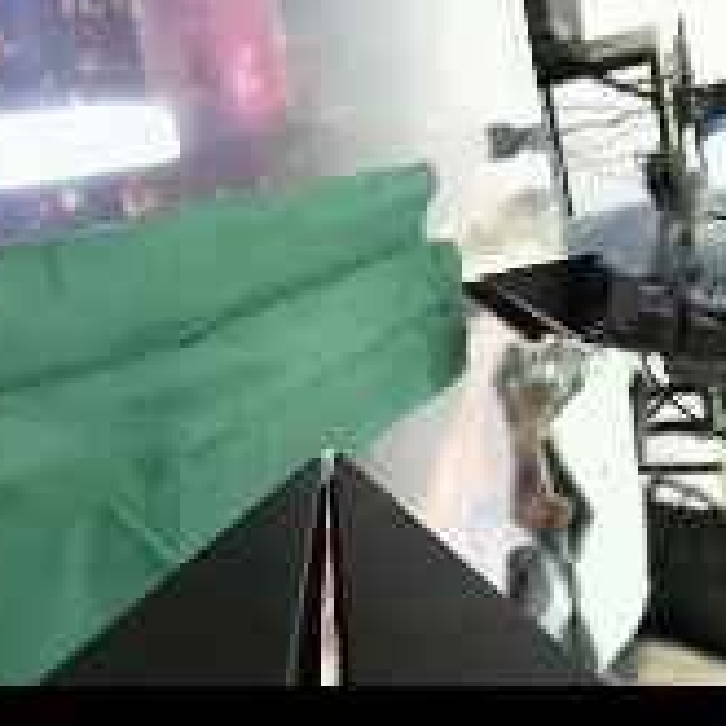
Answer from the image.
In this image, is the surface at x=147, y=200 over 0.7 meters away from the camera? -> no
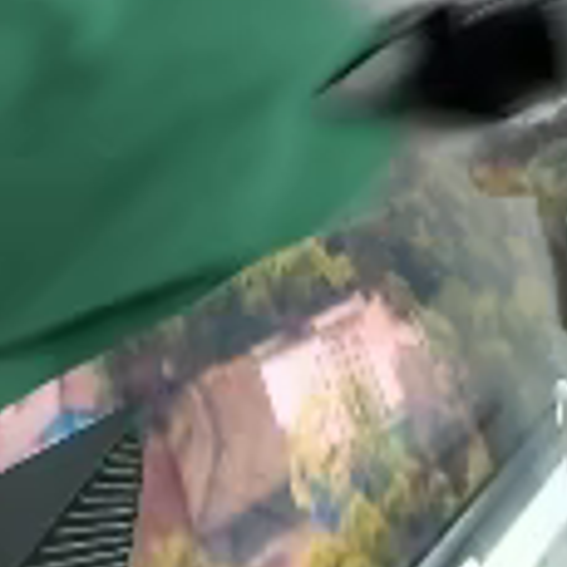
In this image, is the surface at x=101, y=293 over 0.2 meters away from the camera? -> yes
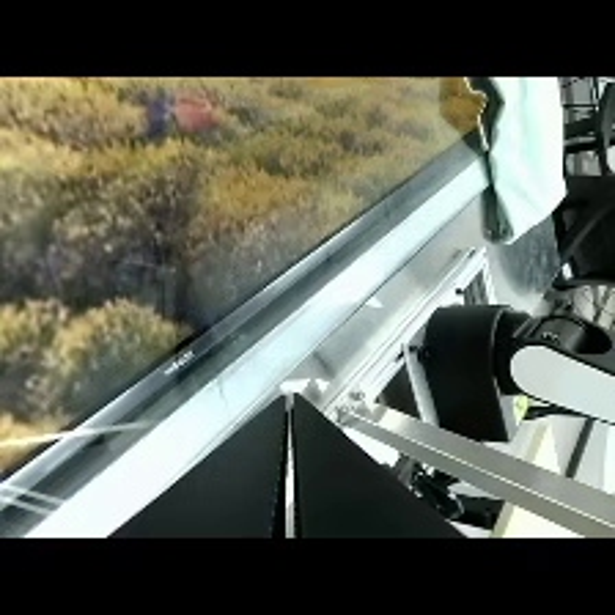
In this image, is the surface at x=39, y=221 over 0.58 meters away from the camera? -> no
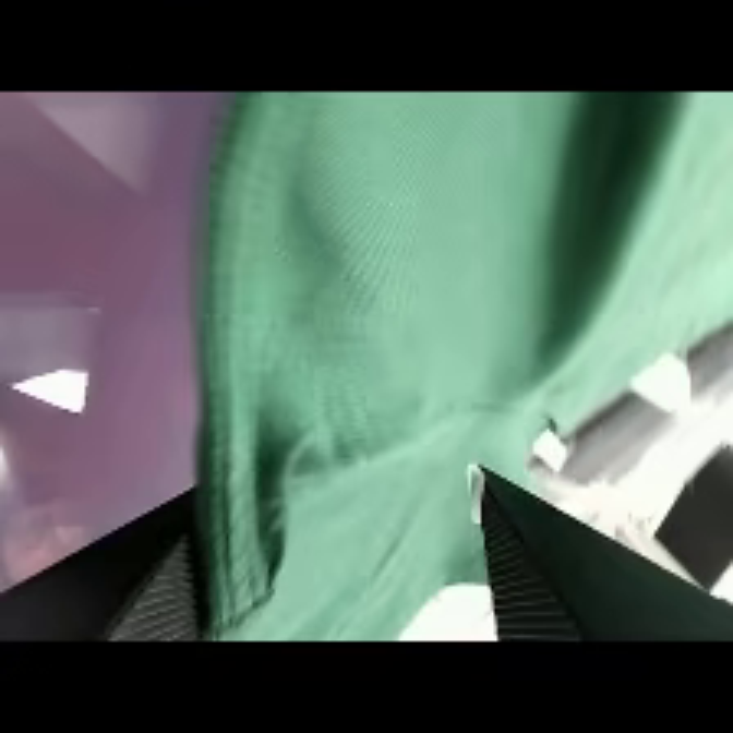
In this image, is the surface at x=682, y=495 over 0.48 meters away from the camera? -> yes
